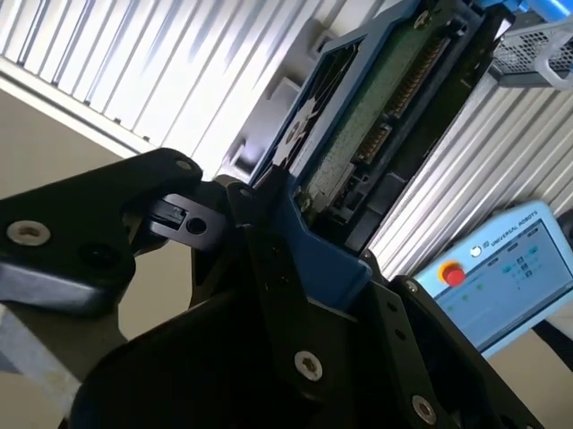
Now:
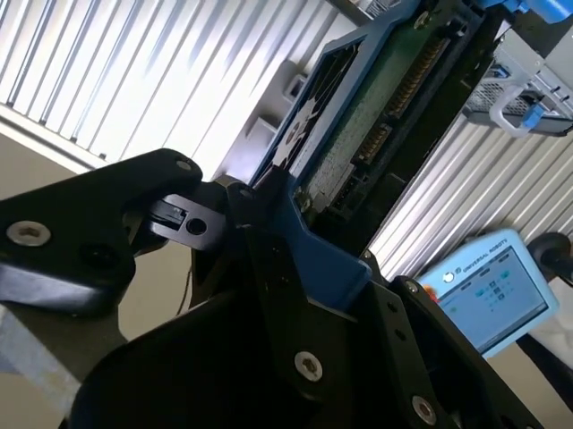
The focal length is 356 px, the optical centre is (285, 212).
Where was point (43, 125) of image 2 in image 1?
[55, 86]
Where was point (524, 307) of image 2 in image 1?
[551, 285]
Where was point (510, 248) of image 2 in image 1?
[540, 221]
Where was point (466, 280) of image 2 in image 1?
[494, 255]
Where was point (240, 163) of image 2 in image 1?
[264, 126]
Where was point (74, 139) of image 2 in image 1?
[88, 103]
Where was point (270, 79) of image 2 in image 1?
[294, 39]
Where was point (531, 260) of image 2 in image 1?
[561, 234]
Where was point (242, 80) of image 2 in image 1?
[264, 40]
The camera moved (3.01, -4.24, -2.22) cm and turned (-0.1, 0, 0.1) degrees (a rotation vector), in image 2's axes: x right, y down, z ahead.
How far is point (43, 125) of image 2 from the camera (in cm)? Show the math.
Match in image 1: (55, 86)
Lens distortion: small
Corrected for the turn = (55, 86) rotated by (0.1, 0, -0.1) degrees = (55, 86)
Disparity in y = 86 − 125 = -39 px
Pixels from centre = 86 − 212 = -126 px
Depth = (focal length × move down − pixels from centre × move ahead) / disparity = (356 × (-4.24) − (-126) × (-2.22)) / (-39) = (-1509.44 − 279.72) / (-39) = -1789.16 / (-39) = 45.9 cm
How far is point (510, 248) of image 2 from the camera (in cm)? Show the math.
Match in image 1: (540, 221)
Lens distortion: small
Corrected for the turn = (540, 221) rotated by (0.1, 0, -0.1) degrees = (540, 220)
Disparity in x = 540 − 510 = 30 px
Pixels from centre = 540 − 285 = 255 px
Depth = (focal length × move right − pixels from centre × move ahead) / disparity = (356 × 3.01 − 255 × (-2.22)) / 30 = (1071.56 − (-566.1)) / 30 = 1637.66 / 30 = 54.6 cm
